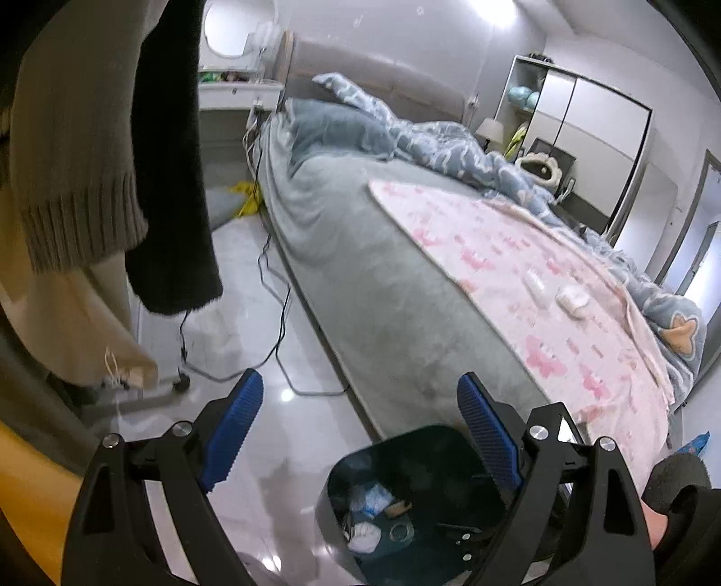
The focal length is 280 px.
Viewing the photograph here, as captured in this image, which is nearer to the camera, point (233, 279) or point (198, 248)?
point (198, 248)

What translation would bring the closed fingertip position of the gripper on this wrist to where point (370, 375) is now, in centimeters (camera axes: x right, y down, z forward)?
(2.4, 11.5, 39.2)

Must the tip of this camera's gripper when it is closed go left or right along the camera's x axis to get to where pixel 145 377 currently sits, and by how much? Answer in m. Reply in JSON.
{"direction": "left", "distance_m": 0.293}

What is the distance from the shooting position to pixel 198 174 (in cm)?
29.9

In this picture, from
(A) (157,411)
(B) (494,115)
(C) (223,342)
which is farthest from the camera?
(B) (494,115)

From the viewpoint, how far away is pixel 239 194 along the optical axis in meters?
1.233

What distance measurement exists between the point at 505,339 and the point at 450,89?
222.2 cm

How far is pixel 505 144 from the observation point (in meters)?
2.270

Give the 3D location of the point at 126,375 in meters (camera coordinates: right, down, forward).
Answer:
(-0.312, 0.104, 0.264)

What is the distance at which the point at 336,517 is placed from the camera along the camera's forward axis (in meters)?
0.228

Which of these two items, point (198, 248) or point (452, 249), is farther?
point (452, 249)

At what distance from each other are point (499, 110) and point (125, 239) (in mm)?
3081

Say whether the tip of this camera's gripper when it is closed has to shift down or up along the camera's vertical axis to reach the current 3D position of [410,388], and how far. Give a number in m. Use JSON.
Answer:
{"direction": "down", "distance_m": 0.109}

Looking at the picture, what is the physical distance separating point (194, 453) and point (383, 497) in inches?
21.85

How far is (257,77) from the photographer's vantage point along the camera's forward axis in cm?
110.3

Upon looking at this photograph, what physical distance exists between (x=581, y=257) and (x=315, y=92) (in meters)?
1.413

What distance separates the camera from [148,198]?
0.881 feet

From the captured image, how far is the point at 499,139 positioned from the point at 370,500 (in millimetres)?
2783

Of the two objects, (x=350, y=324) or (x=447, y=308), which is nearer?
(x=447, y=308)

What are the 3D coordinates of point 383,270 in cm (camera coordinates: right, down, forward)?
(4.4, -4.9, 48.6)

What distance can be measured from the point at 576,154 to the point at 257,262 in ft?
8.317

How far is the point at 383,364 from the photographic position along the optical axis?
0.481 m

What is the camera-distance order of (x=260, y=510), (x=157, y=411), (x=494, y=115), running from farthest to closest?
(x=494, y=115)
(x=157, y=411)
(x=260, y=510)

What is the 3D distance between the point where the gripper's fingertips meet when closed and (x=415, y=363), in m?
0.296

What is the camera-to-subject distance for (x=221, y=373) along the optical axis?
2.050 feet

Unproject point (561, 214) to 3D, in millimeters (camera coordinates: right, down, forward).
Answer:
(859, -354, 897)

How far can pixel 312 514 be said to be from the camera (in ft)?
1.418
